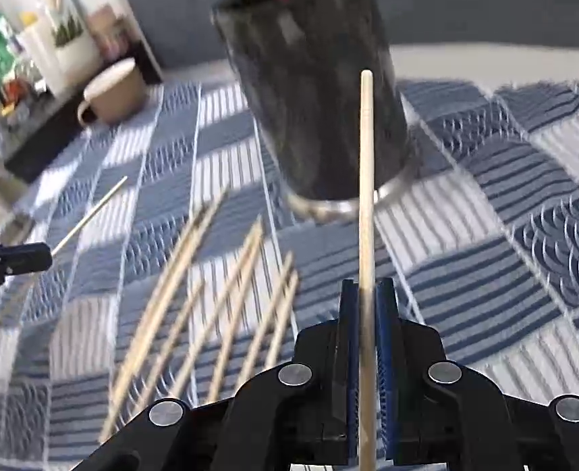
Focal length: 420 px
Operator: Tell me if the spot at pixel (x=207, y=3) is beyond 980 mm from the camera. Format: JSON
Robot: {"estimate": false}
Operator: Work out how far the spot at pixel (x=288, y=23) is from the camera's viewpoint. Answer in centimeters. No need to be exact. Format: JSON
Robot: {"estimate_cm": 21}
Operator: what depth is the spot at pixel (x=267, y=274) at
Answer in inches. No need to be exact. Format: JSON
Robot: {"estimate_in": 12}
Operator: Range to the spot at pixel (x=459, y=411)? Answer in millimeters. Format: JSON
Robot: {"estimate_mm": 68}
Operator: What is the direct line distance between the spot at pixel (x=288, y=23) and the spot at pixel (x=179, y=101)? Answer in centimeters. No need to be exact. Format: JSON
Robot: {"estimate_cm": 41}
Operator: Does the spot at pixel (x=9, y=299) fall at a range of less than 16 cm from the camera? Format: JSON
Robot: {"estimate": false}
